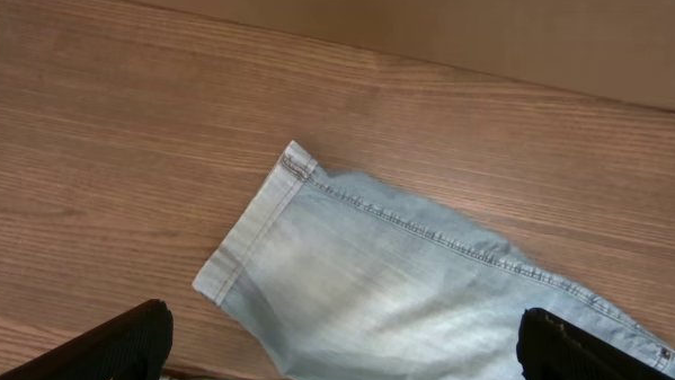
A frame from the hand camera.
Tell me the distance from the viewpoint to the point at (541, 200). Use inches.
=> 15.7 in
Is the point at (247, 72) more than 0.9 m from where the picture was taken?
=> no
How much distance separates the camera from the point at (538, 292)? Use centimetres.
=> 38.2 cm
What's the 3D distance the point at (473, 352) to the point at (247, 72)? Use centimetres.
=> 39.3 cm
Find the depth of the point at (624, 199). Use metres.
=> 0.399 m
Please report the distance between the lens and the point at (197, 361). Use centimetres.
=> 37.1 cm
